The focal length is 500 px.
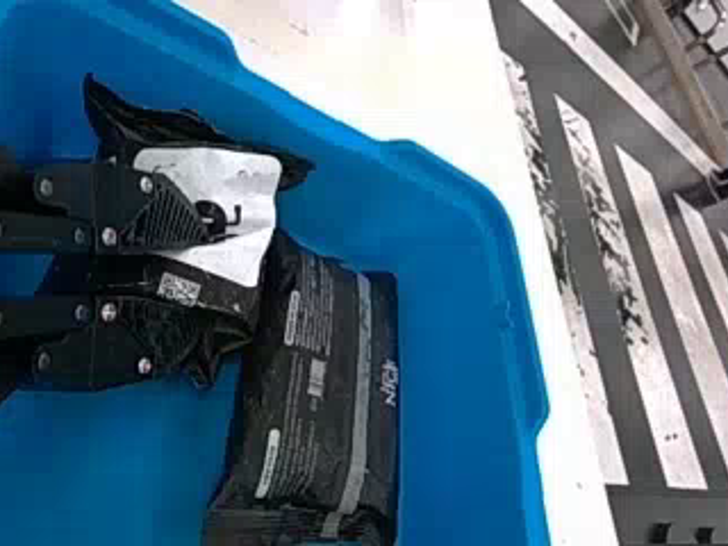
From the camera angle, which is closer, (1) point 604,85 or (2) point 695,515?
(2) point 695,515

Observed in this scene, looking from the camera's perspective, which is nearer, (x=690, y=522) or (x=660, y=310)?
(x=690, y=522)

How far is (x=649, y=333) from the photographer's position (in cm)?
234.2

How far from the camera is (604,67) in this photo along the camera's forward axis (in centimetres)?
390.3

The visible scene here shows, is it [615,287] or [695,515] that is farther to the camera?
[615,287]

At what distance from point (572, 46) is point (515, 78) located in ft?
4.42

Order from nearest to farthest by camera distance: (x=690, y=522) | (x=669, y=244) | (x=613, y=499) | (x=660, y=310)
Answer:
(x=613, y=499)
(x=690, y=522)
(x=660, y=310)
(x=669, y=244)

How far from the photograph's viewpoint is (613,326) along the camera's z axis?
84.21 inches

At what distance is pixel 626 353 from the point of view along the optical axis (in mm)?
2113

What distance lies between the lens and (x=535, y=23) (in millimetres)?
3283

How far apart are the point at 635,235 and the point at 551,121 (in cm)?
79.4

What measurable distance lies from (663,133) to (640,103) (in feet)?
1.06

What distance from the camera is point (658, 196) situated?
3.34 meters

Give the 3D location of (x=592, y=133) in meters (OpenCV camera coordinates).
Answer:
(1.408, -0.864, 3.037)

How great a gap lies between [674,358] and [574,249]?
31.46 inches

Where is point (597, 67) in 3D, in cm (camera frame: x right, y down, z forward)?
(179.0, -158.5, 377.8)

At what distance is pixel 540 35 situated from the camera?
10.669ft

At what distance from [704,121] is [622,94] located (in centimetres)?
254.4

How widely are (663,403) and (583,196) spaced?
104.7 centimetres

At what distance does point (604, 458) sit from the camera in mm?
1694

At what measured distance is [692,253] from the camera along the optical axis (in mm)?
3266

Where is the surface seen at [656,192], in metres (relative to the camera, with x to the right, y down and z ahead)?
(1.981, -0.548, 3.341)

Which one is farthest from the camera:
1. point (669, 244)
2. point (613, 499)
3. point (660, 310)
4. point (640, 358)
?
point (669, 244)
